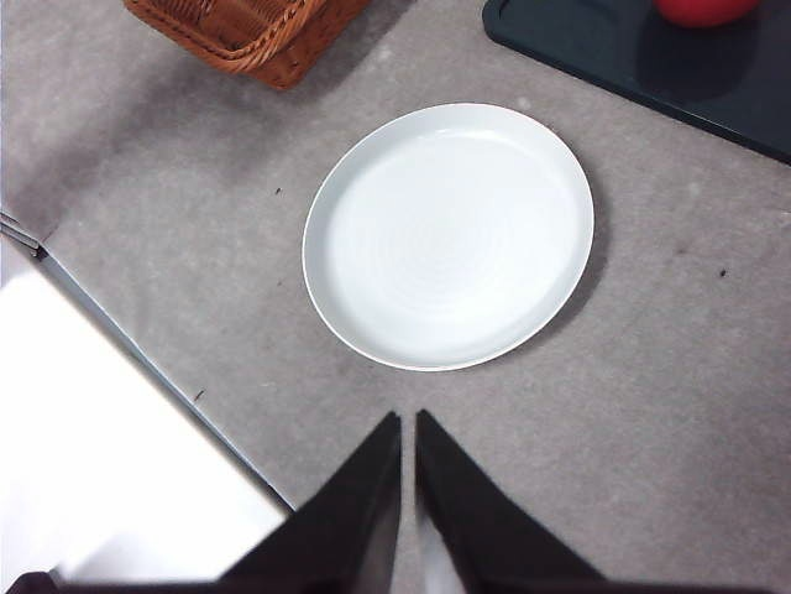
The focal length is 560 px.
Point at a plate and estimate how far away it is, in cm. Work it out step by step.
Position in the image: (448, 235)
Edge pixels: (314, 303), (582, 170)
Span in pixels = sqrt((582 - 314)**2 + (303 - 170)**2) = 299 px
Actual span ~ 18.6 cm
Distance = focal length * actual span / span in pixels = 560 * 18.6 / 299 = 34.8 cm
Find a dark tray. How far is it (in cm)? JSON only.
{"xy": [618, 56], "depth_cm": 37.4}
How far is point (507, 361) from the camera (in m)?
0.326
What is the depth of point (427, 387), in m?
0.334
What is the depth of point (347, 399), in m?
0.346
